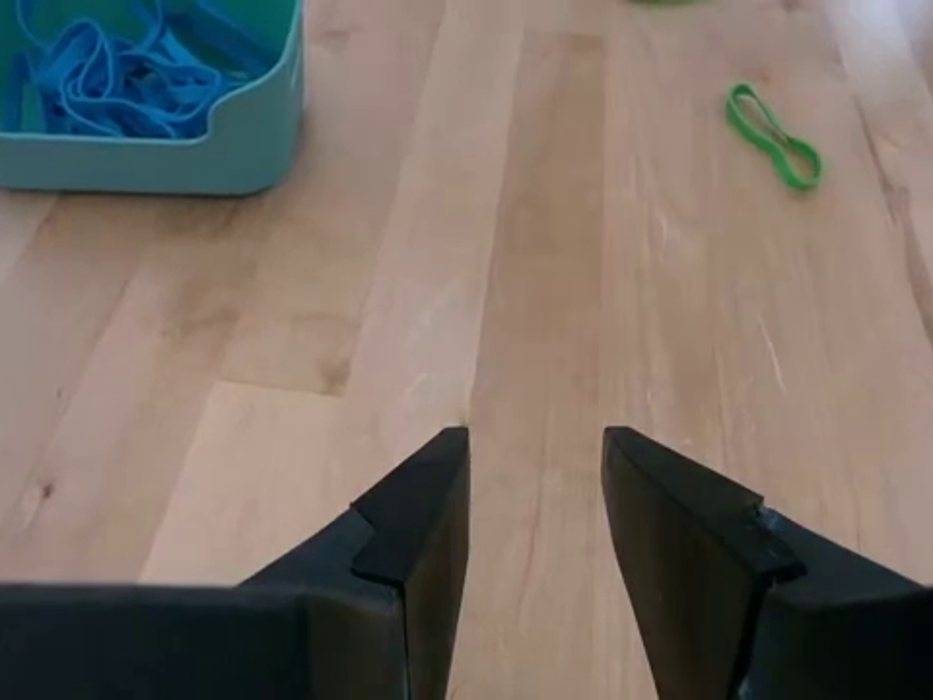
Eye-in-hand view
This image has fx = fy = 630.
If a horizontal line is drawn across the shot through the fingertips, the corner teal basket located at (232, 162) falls above it.
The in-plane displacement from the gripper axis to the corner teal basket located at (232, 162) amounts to 11 centimeters to the left and 4 centimeters up.
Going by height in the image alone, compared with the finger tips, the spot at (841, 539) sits lower.
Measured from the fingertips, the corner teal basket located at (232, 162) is 20 centimeters away.
